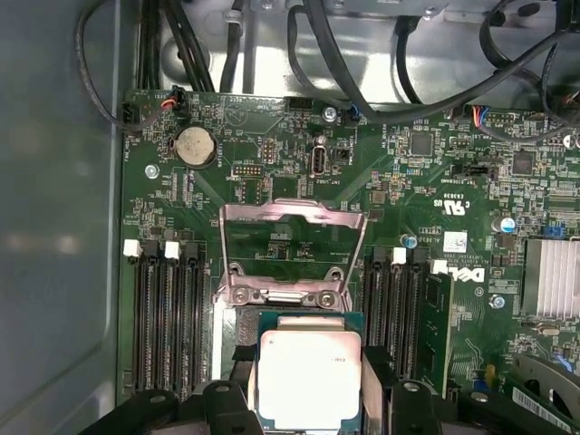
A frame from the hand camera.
viewer distance to the green board @ [408, 181]: 20.1cm
camera-to-spot at [328, 53] distance: 13.9cm
distance between the spot at [536, 48] and the green board @ [408, 181]: 9.1cm
the spot at [398, 99] observed depth: 21.1cm
the spot at [536, 48] observed depth: 18.0cm
